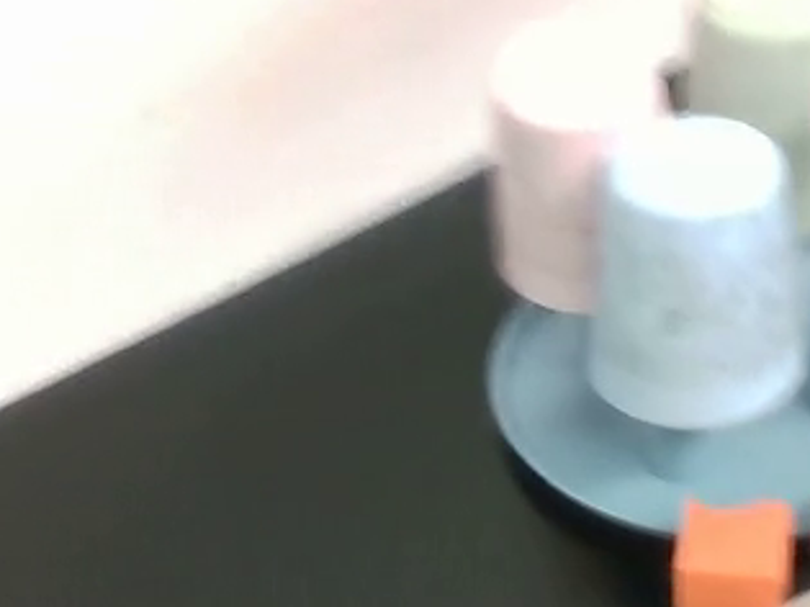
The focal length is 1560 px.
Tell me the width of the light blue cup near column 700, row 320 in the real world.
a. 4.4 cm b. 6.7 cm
b. 6.7 cm
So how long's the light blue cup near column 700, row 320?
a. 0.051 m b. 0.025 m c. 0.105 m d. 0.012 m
c. 0.105 m
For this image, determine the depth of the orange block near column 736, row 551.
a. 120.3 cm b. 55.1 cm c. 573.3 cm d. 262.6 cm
b. 55.1 cm
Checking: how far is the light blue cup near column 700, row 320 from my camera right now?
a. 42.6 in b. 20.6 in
b. 20.6 in
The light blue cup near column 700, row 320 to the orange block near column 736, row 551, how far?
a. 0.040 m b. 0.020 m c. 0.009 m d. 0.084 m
d. 0.084 m
